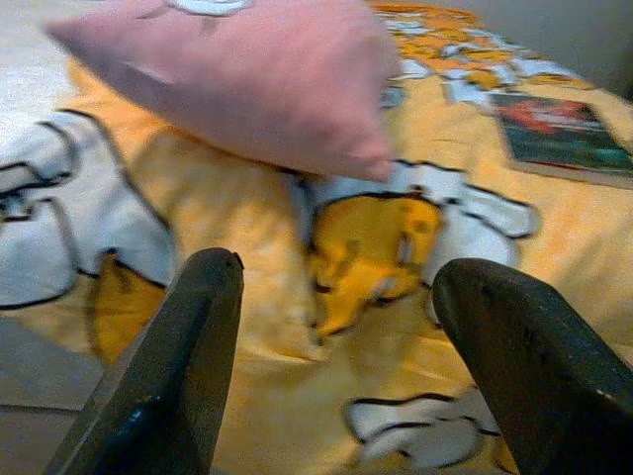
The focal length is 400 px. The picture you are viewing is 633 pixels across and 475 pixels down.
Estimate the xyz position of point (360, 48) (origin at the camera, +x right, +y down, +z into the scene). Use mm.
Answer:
(37, -161, 346)

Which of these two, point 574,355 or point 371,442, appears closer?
point 574,355

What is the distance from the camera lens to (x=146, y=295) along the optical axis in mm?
406

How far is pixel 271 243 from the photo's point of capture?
361mm

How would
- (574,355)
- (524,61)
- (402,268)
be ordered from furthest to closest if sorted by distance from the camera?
(524,61)
(402,268)
(574,355)

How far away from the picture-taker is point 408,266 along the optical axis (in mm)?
381

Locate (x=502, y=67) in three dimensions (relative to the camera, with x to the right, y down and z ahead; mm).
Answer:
(356, -321, 767)

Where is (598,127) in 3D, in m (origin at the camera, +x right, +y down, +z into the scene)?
(0.374, -0.144, 0.533)

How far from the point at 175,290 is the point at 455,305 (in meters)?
0.065

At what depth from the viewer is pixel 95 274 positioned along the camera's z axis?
394mm

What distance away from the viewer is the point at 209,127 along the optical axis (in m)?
0.337

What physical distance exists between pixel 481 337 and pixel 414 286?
0.308m

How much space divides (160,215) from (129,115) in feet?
0.430

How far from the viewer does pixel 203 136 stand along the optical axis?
0.355 meters

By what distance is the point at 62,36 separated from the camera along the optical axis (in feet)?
1.017

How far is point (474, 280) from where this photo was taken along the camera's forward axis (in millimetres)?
88

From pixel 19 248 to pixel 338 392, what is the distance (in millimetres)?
340

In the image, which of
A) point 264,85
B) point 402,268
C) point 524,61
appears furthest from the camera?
point 524,61

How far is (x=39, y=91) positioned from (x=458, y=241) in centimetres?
62.4

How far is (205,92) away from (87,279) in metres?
0.225

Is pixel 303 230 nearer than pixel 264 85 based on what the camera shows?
No

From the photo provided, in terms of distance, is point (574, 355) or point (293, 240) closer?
point (574, 355)

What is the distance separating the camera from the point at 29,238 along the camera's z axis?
388mm
